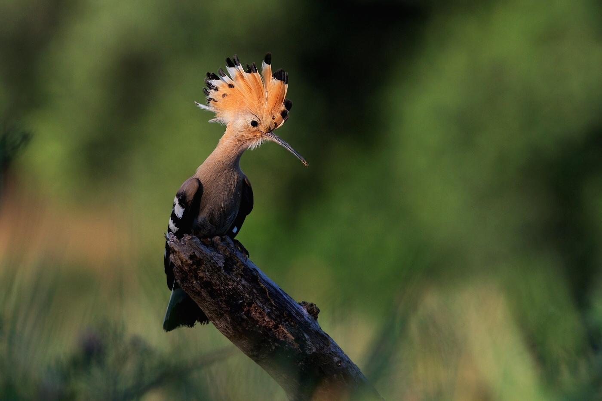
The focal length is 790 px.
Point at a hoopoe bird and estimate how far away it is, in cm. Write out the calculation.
Location: (223, 171)
Edge pixels: (168, 330), (269, 53)
Span in the image = sqrt((269 - 168)**2 + (330 - 53)**2) = 295 px
True span ~ 26.0 cm
Distance = focal length * true span / span in the image = 790 * 26.0 / 295 = 69.6 cm
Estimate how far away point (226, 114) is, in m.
0.723
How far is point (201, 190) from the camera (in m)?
0.680
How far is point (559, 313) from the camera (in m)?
0.402
